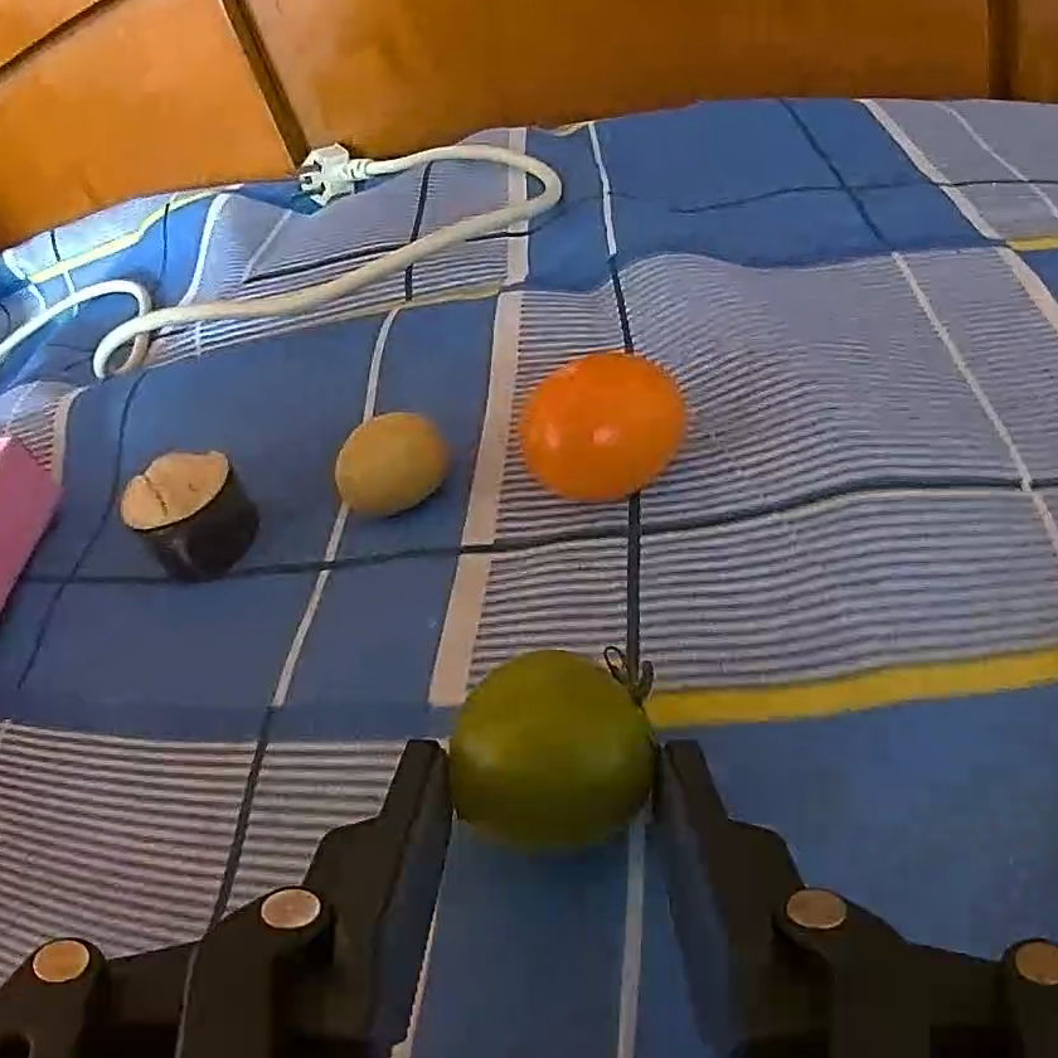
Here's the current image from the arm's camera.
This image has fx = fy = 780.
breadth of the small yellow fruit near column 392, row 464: 1.2 inches
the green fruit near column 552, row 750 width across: 1.2 inches
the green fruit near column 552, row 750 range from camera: 4.4 inches
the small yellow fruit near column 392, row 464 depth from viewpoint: 7.3 inches
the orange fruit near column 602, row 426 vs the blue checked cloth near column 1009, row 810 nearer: the blue checked cloth
